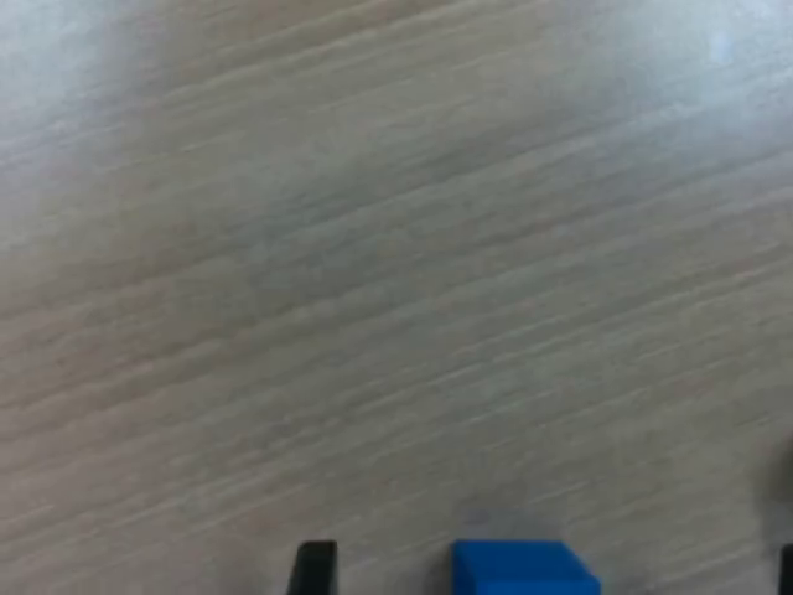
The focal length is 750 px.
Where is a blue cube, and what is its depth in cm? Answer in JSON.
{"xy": [488, 567], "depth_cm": 15.9}
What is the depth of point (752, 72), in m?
0.178
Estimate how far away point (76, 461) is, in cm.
16.6
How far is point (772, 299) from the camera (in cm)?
18.0
